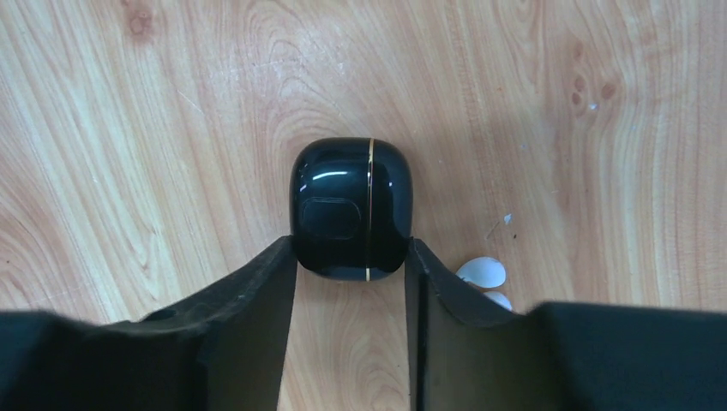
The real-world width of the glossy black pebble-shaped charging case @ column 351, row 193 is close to 0.043 metres.
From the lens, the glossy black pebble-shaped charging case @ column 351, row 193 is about 0.125 metres away.
